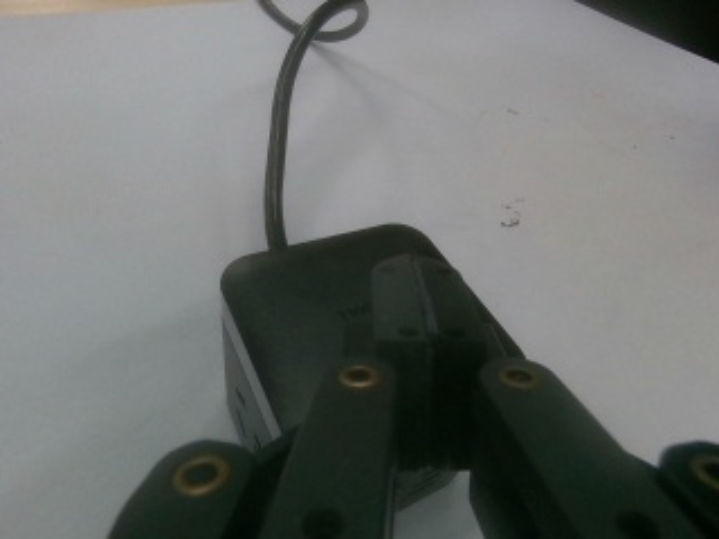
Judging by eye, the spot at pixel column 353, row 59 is 36.2 cm from the camera.
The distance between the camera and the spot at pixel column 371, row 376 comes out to 7.2 cm.
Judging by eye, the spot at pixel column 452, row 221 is 24.7 cm from the camera.
